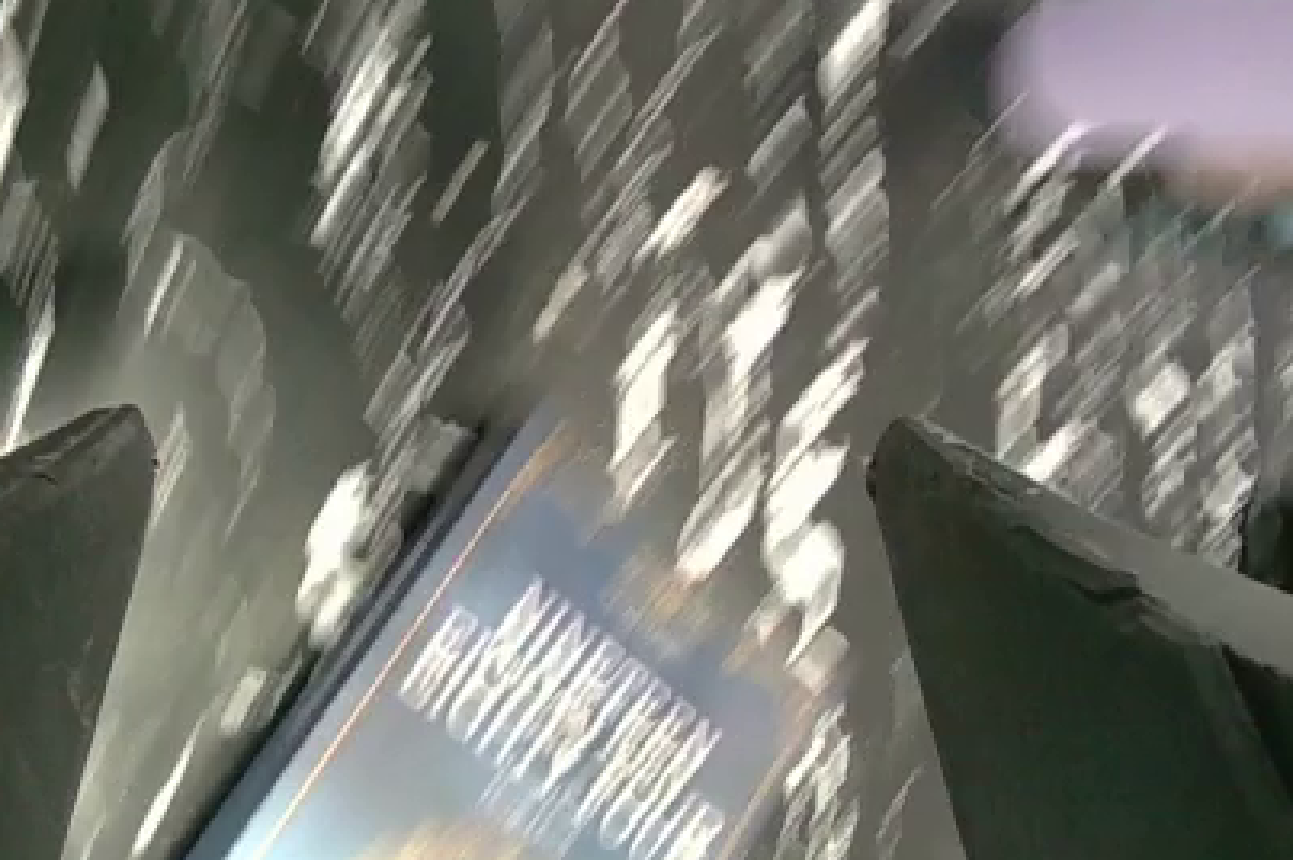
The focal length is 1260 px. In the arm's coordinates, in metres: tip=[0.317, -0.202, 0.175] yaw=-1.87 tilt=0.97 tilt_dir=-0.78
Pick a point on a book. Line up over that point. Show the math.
Book: at (482, 842)
Spot straight below the gripper: (112, 337)
Gap right in the picture ≈ 0.092 m
Gap up in the picture ≈ -0.138 m
Picture right, in the arm's axes = (cos(yaw), sin(yaw)) = (cos(-1.87), sin(-1.87)) = (-0.295, -0.956)
Picture up, in the arm's axes = (-sin(yaw), cos(yaw)) = (0.956, -0.295)
Move = gap right × picture right + gap up × picture up = 0.092 × (-0.295, -0.956) + (-0.138) × (0.956, -0.295) = (-0.159, -0.047) m
New position = tip + move = (0.317, -0.202) + (-0.159, -0.047) = (0.158, -0.249) m
Length of the move = √((-0.159)² + (-0.047)²) = 0.166 m
Lined up before the move (within 0.02 m)? 0.166 ≥ 0.02, so no
